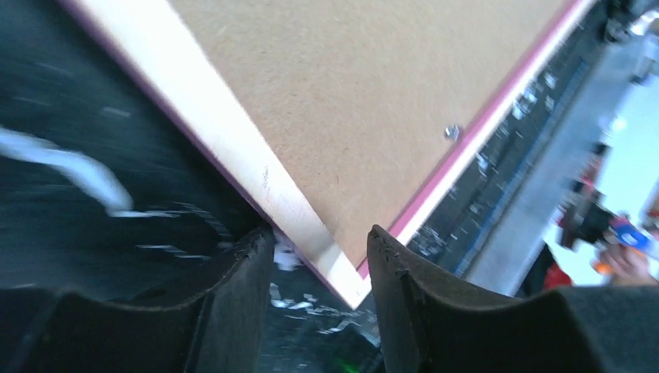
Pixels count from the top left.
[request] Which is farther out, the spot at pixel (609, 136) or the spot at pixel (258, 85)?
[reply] The spot at pixel (609, 136)
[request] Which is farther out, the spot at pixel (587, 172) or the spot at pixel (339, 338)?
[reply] The spot at pixel (587, 172)
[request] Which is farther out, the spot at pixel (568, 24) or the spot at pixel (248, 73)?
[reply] The spot at pixel (568, 24)
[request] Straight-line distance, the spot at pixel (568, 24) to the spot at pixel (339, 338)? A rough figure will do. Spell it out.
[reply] Thirty-two centimetres
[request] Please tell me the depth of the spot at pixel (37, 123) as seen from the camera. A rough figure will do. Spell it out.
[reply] Eight centimetres
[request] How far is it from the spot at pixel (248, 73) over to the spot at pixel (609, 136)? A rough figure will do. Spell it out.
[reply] One hundred three centimetres
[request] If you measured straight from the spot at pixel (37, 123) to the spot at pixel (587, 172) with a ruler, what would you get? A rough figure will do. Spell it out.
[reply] One hundred four centimetres
